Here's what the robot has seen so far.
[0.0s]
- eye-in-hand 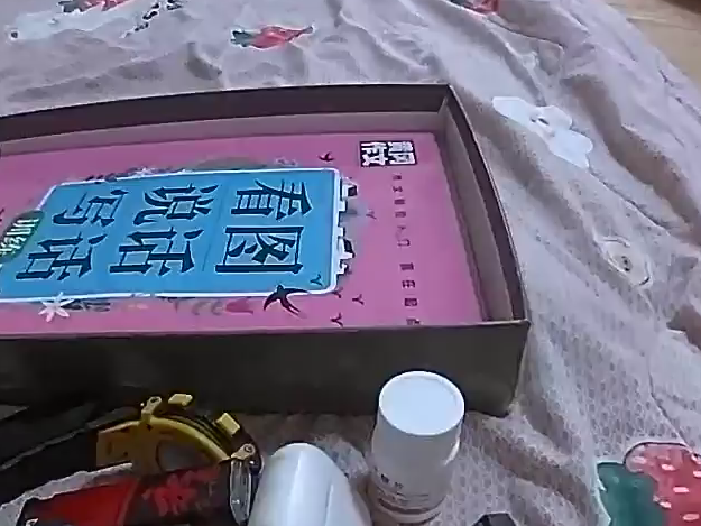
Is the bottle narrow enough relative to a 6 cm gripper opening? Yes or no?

yes

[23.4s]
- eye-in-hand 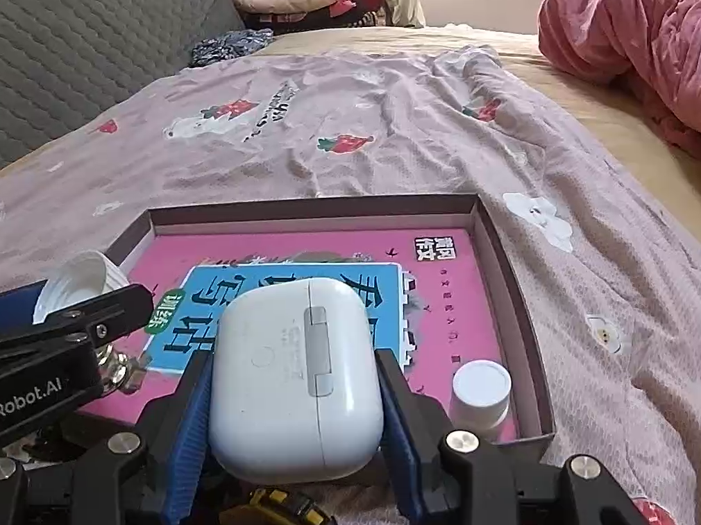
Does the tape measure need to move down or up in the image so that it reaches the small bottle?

up

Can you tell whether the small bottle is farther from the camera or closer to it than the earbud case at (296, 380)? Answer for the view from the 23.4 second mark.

farther

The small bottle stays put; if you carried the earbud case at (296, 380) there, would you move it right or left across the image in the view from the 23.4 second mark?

right

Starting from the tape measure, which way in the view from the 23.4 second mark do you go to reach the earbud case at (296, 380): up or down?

up

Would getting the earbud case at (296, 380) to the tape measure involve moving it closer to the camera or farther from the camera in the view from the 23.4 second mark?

farther

